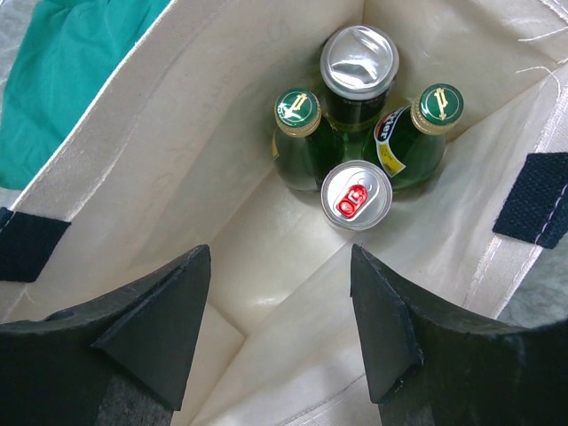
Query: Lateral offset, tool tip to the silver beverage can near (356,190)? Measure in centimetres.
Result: 5.3 centimeters to the right
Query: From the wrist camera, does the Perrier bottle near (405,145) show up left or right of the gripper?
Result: right
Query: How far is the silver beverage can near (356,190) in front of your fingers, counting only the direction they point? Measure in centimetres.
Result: about 9.5 centimeters
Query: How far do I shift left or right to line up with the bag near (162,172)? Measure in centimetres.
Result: 7.8 centimeters to the left
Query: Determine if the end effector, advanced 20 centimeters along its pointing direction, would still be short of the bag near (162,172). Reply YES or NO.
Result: NO
